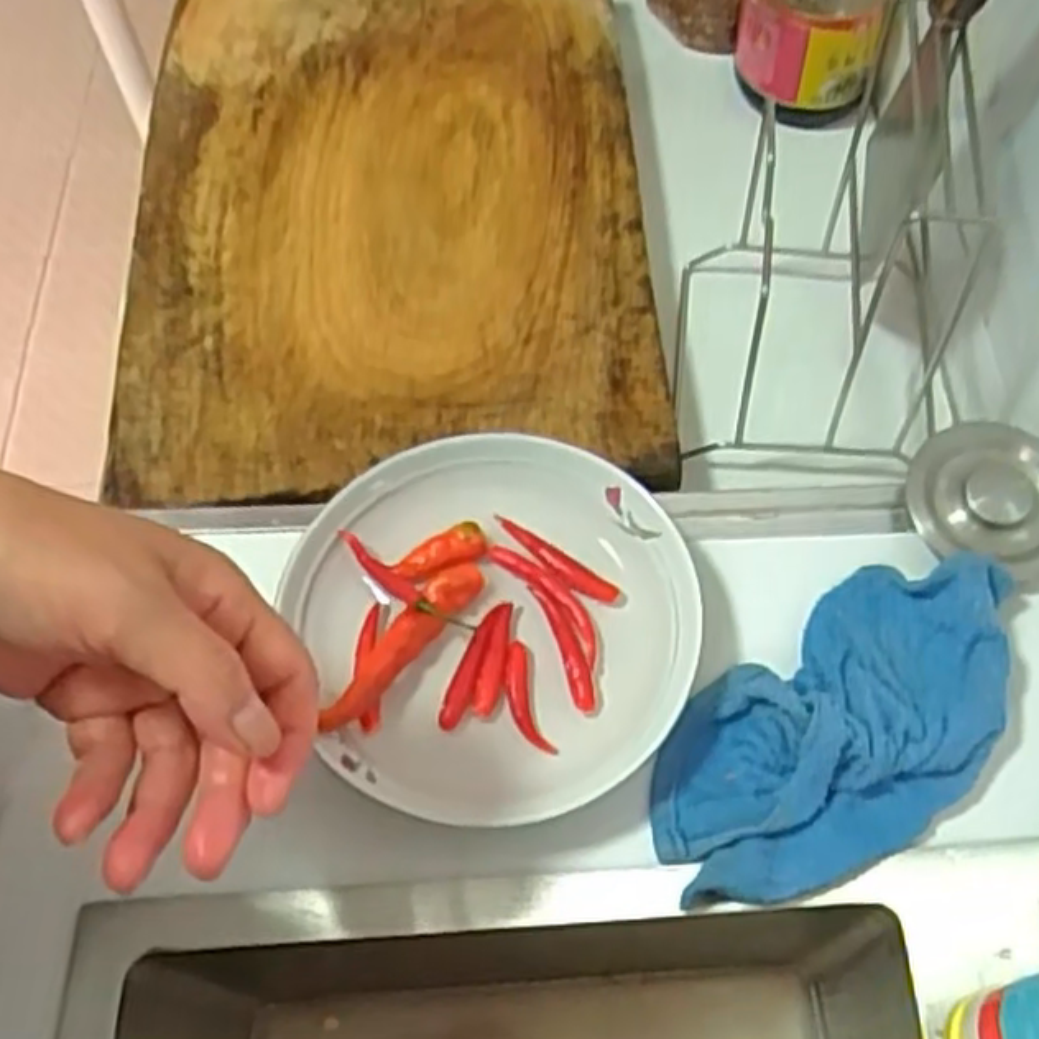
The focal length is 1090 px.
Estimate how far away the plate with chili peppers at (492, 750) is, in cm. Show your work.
Endpoints: (277, 606), (702, 606)
True span ≈ 18.4 cm
Span in the image = 702 - 277 = 425 px
Depth = focal length · true span / span in the image = 1090 · 18.4 / 425 = 47.2 cm
